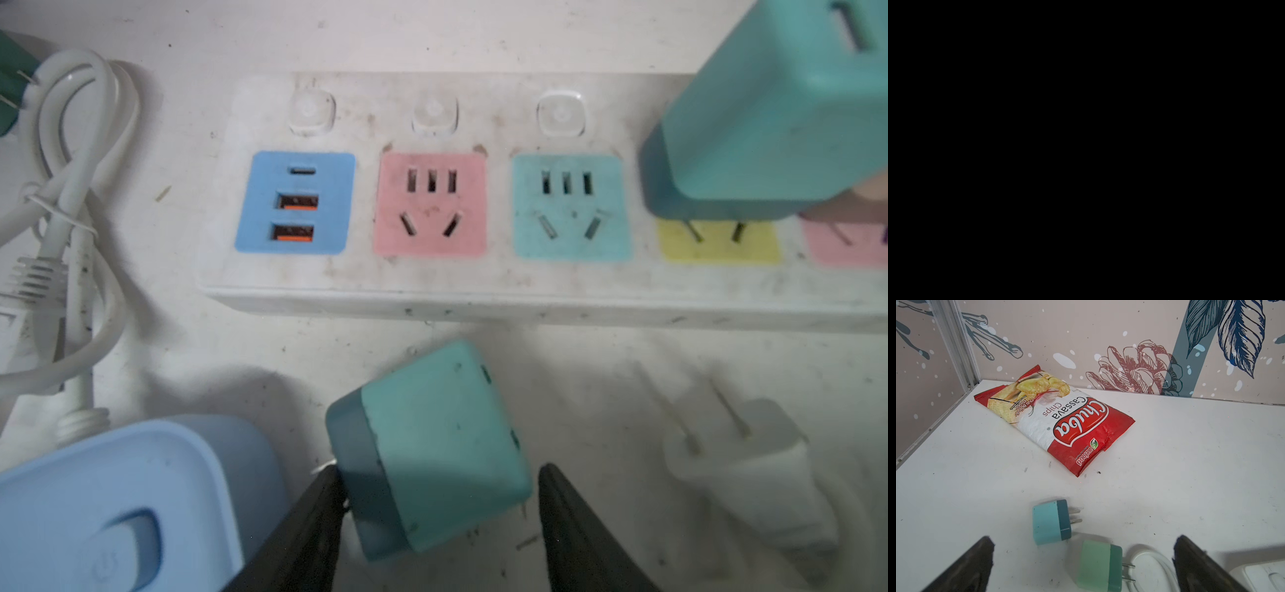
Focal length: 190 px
Distance and direction, both horizontal and vertical, from the gripper's aim to the green plug seen at (1099,566)?
A) right 1.9 cm, down 11.1 cm
B) right 1.9 cm, up 11.1 cm
A) right 1.9 cm, down 11.1 cm

Along the approach vector, what's the offset from the TCP to the green plug seen at (1099,566)?
A) 5.6 cm
B) 8.9 cm
C) 3.5 cm
A) 5.6 cm

